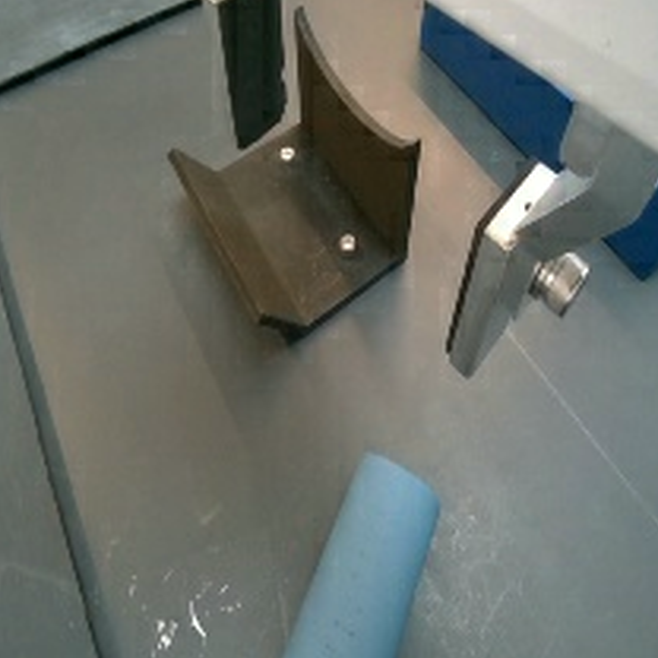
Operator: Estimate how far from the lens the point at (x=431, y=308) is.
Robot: 36.2 cm
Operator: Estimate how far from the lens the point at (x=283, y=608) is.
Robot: 27.8 cm
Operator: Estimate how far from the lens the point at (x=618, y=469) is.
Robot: 31.6 cm
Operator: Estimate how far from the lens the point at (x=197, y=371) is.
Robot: 33.9 cm
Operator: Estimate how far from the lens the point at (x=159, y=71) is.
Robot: 46.5 cm
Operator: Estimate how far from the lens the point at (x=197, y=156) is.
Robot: 42.3 cm
